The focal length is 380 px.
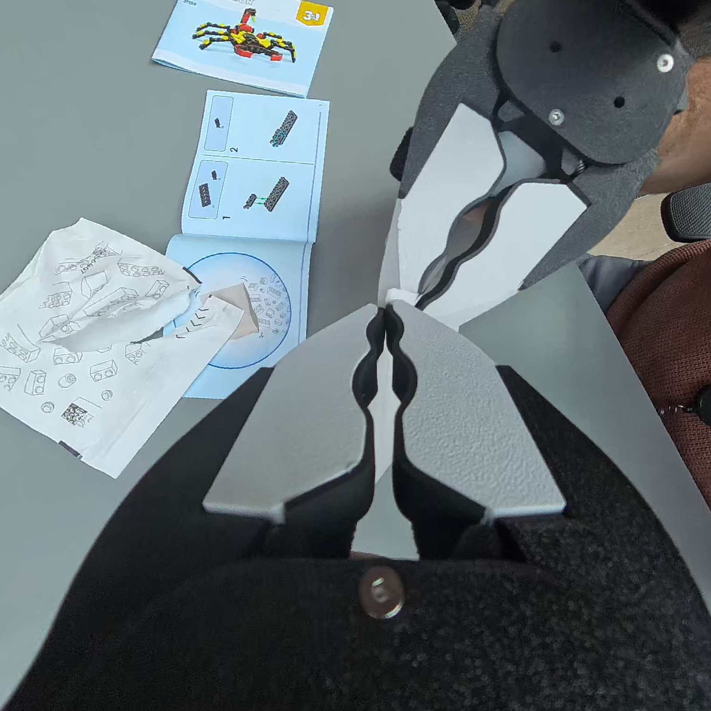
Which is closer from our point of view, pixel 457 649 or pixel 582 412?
pixel 457 649

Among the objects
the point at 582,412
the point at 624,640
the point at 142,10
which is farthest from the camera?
the point at 142,10

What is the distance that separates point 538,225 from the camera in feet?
0.456

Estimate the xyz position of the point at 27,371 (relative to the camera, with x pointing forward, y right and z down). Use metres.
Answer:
(0.269, -0.214, 0.009)

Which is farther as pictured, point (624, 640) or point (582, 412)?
point (582, 412)

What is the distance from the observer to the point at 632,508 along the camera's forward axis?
0.062 metres

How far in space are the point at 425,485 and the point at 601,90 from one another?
15.2 cm

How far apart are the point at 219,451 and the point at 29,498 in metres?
0.279

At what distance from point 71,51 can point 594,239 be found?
1.451 ft

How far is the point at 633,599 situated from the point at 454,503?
2.7 cm

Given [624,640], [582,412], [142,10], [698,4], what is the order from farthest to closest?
1. [142,10]
2. [582,412]
3. [698,4]
4. [624,640]

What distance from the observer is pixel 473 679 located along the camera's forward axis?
0.044m

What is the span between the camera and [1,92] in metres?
0.322

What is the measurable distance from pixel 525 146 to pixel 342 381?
134 mm

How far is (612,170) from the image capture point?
0.134 meters

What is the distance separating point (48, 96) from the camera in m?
0.322

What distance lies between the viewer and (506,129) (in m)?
0.141

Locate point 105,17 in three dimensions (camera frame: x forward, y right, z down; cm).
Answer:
(33.4, -21.8, -30.0)

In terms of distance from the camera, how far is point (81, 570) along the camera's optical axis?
0.061m

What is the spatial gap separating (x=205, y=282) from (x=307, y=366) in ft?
0.705

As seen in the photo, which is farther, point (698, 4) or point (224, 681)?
point (698, 4)

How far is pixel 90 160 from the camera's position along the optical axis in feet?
1.023

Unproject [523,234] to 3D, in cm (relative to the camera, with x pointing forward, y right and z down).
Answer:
(14.0, 6.6, -4.8)
